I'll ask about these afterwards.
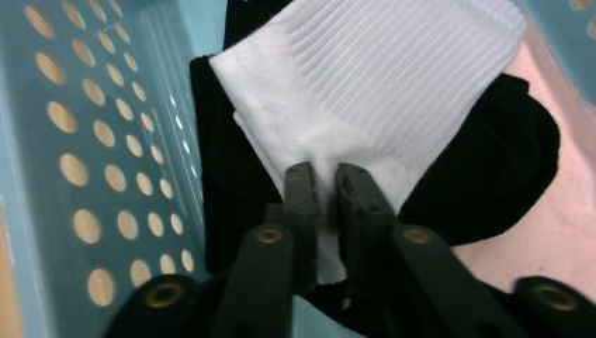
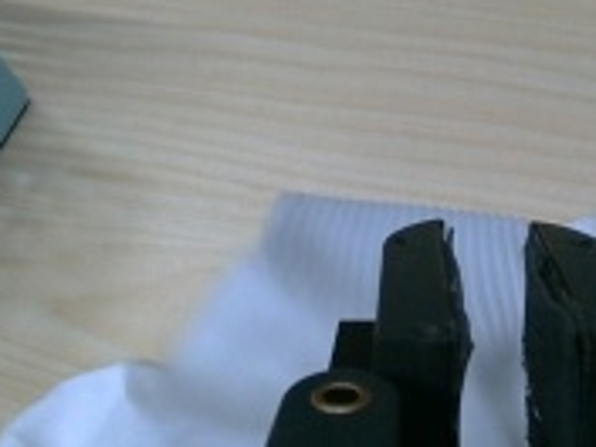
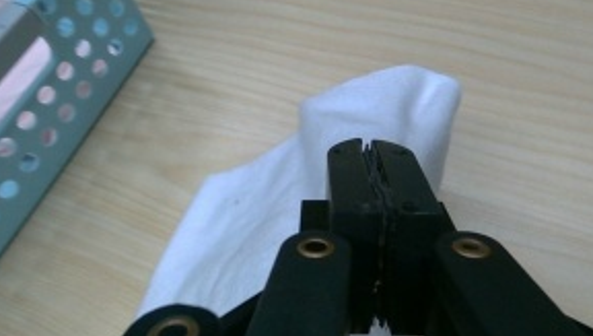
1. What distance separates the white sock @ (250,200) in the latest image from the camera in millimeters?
Around 212 mm.
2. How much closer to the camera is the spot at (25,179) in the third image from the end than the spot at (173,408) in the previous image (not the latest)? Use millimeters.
160 mm.
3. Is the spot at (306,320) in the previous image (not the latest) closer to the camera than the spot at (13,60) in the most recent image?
No.
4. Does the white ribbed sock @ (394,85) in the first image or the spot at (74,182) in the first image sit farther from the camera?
The white ribbed sock @ (394,85) in the first image.
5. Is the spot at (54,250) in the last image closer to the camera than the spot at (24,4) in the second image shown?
Yes.
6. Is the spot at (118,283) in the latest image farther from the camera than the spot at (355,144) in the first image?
Yes.
